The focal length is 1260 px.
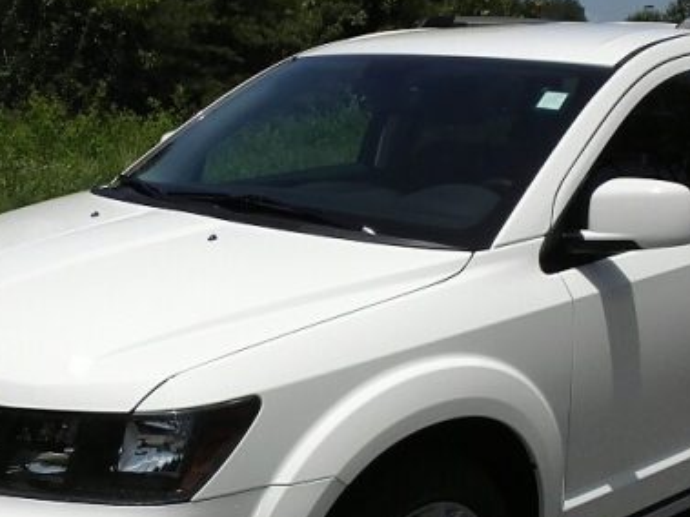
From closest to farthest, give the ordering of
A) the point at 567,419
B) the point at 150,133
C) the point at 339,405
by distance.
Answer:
1. the point at 339,405
2. the point at 567,419
3. the point at 150,133

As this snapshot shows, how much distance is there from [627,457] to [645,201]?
2.47 feet

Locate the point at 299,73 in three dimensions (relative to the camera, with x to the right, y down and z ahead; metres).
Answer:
(-0.16, -0.65, 4.45)

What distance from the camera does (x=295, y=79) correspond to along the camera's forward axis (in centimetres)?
443

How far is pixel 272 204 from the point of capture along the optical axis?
3591 mm

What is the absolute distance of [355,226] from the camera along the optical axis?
3.38 meters

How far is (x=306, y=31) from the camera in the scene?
30.4 m

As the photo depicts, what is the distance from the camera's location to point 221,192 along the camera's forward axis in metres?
3.82

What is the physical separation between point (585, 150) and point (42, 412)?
66.7 inches

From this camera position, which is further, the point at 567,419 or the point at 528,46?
the point at 528,46

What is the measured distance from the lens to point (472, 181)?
347 cm

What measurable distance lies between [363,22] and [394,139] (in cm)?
2846

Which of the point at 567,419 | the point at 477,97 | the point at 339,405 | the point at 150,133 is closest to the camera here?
the point at 339,405

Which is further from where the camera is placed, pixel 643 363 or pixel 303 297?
pixel 643 363

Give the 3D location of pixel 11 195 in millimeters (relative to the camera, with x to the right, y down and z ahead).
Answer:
(-3064, -576, 11579)

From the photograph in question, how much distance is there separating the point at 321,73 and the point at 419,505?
1.93 metres

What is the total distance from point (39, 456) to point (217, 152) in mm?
1857

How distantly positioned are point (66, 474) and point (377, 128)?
1839 millimetres

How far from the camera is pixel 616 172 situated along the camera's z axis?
11.6 feet

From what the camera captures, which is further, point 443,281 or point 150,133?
point 150,133

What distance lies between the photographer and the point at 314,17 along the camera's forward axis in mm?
30476

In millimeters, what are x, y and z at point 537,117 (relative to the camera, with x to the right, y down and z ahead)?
(547, -399, 3589)

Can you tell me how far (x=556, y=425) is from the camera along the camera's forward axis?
317 cm
